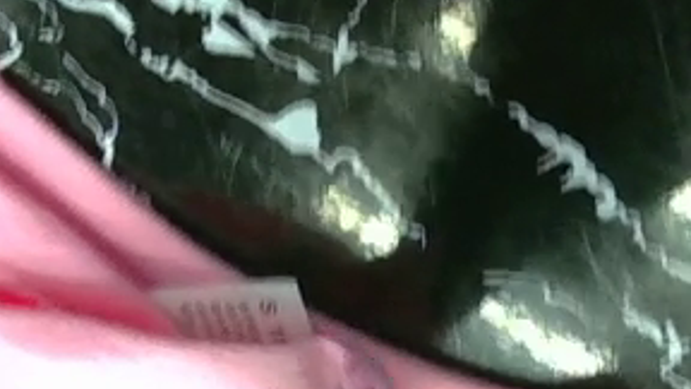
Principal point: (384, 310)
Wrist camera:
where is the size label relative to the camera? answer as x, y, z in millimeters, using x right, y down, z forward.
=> -20, 0, 150
